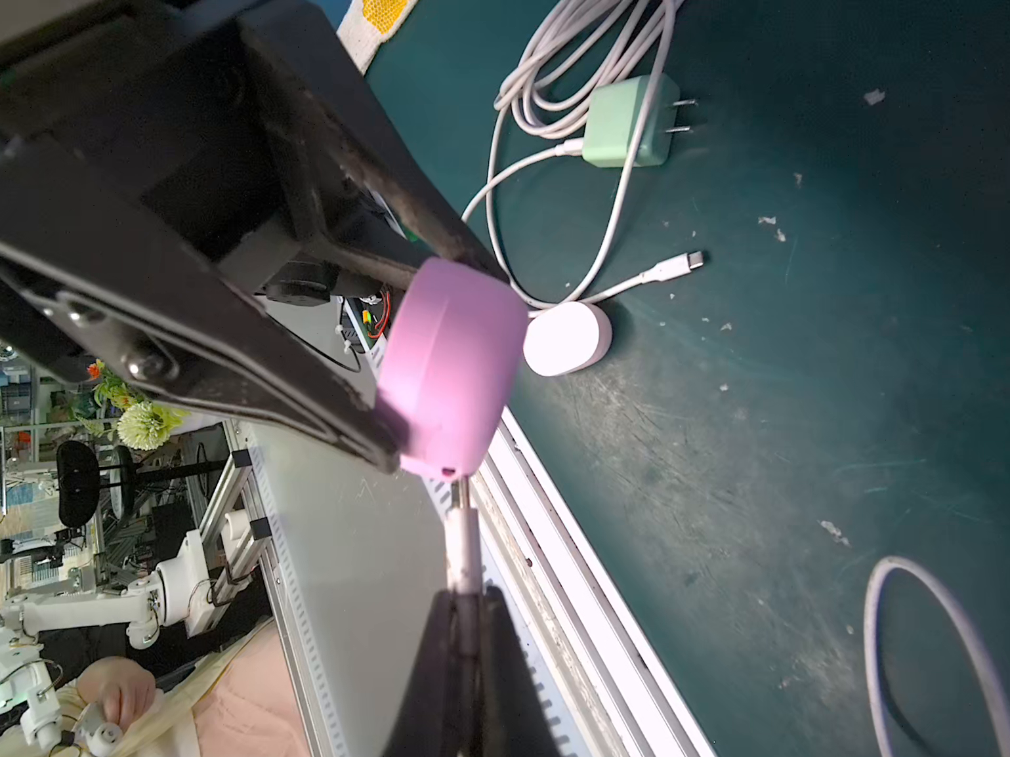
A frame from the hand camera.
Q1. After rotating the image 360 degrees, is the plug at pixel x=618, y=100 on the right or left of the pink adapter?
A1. right

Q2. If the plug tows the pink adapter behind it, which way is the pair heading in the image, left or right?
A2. right

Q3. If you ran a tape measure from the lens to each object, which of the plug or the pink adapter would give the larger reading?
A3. the plug

